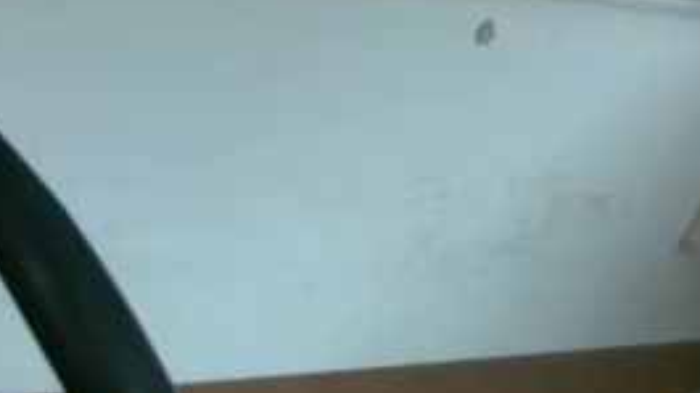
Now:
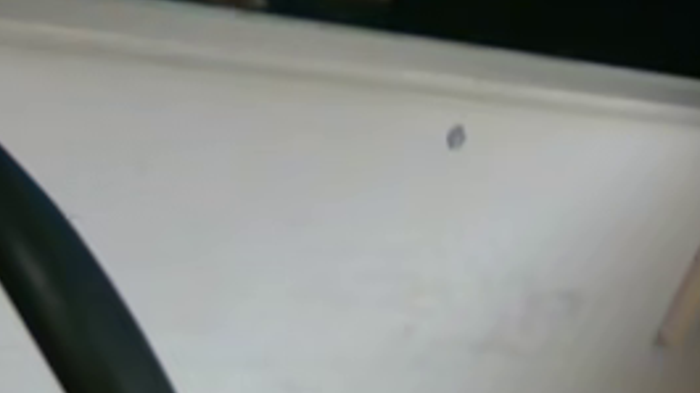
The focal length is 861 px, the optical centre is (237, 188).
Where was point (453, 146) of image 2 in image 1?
[480, 42]
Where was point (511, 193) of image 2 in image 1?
[538, 93]
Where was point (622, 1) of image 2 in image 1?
out of view
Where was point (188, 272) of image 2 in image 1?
[207, 172]
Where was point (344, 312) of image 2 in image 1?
[365, 214]
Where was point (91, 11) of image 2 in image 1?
out of view
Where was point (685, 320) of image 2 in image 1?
out of view
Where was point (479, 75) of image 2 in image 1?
out of view
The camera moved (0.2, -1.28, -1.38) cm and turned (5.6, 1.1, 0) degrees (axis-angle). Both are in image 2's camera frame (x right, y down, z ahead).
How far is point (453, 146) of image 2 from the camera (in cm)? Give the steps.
Same point in image 1: (480, 42)
Lens distortion: small
With the camera's turn undone = (480, 42) rotated by (-5.6, -1.1, 0) degrees = (460, 128)
Shift in y = 128 - 146 = -18 px
Pixels from centre = 128 - 188 = -60 px
Depth = (focal length · move down - pixels from centre · move ahead) / shift = (861 · (-1.28) - (-60) · (-1.38)) / (-18) = (-1102.08 - 82.8) / (-18) = -1184.88 / (-18) = 65.8 cm
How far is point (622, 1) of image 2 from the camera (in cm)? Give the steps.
Same point in image 1: out of view, so can't triangulate
Depth by eye ≈ 74.3 cm
